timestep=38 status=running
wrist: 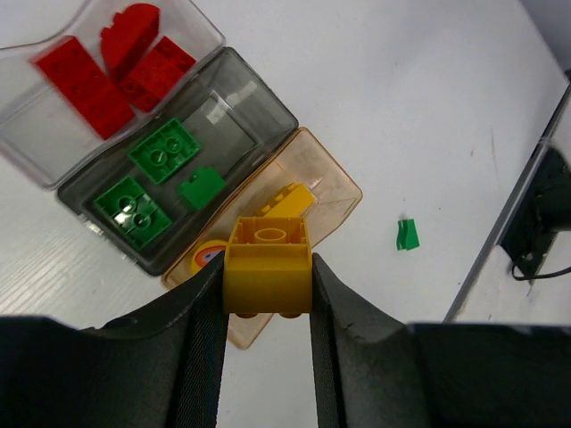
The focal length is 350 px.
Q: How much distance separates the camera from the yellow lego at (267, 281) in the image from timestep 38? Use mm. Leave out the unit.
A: 119
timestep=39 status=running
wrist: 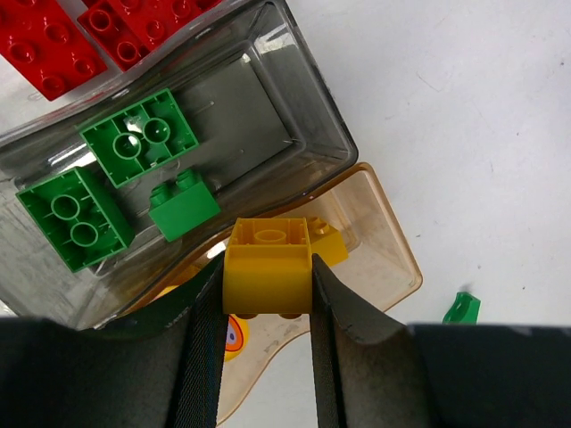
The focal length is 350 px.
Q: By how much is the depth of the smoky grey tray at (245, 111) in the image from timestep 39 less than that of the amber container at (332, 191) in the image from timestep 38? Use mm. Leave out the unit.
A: 116
